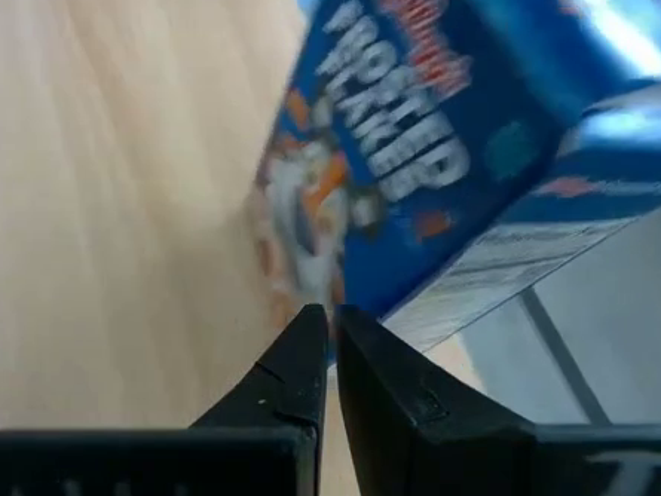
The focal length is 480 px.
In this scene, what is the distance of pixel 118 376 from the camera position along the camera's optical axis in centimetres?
13.7

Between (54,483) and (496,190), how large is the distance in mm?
65

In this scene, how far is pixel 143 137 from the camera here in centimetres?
18.1

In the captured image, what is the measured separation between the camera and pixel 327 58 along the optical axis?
110mm

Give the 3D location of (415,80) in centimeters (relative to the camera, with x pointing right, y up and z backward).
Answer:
(1.5, 2.9, -8.6)

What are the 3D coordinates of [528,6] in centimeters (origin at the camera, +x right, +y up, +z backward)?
(2.7, 3.4, -6.9)

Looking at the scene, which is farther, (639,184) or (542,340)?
(542,340)

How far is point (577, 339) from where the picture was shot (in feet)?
5.063

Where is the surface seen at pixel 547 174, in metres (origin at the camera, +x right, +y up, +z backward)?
(0.029, 0.010, -0.068)

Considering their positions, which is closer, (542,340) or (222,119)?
(222,119)

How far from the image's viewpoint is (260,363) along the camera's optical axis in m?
0.076

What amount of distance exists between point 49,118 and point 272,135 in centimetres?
9.2

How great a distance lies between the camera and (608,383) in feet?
4.914

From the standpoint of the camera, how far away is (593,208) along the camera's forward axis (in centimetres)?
8.2

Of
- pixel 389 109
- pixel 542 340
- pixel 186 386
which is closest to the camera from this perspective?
pixel 389 109

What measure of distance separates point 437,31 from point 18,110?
0.159m

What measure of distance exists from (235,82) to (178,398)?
139 millimetres

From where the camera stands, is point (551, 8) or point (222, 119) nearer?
point (551, 8)

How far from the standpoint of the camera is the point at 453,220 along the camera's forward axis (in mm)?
82

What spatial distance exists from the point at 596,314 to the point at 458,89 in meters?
1.784

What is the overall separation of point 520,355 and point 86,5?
1.455 m

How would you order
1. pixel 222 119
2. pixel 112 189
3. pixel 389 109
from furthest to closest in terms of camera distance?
pixel 222 119 → pixel 112 189 → pixel 389 109

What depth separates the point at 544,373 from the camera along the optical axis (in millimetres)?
1432
